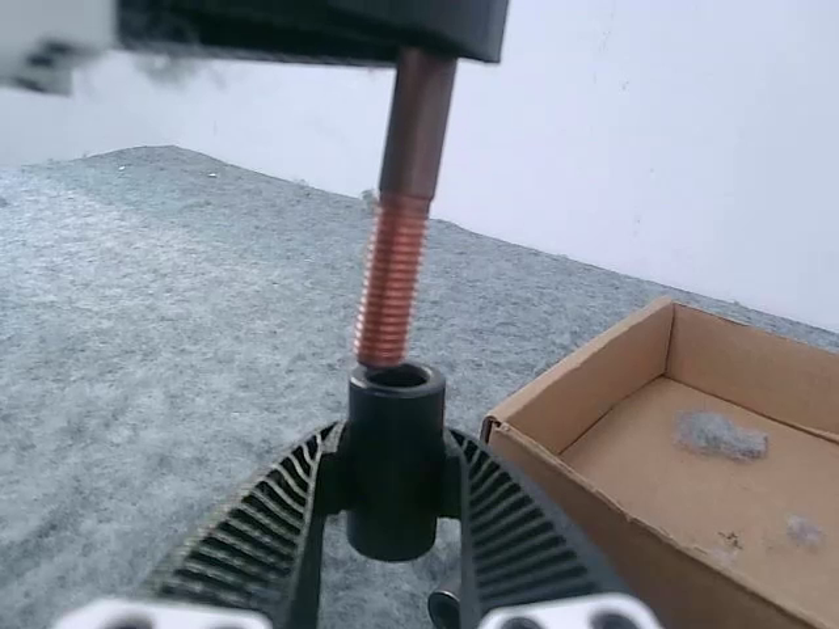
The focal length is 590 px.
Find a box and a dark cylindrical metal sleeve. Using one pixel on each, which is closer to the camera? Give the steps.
Box: at (691, 524), depth ~ 20.8 cm
Dark cylindrical metal sleeve: at (391, 446), depth ~ 11.0 cm
Depths: 11.0 < 20.8
Answer: dark cylindrical metal sleeve
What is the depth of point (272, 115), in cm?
56.5
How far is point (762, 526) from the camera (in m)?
0.209
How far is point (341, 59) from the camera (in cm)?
9.4
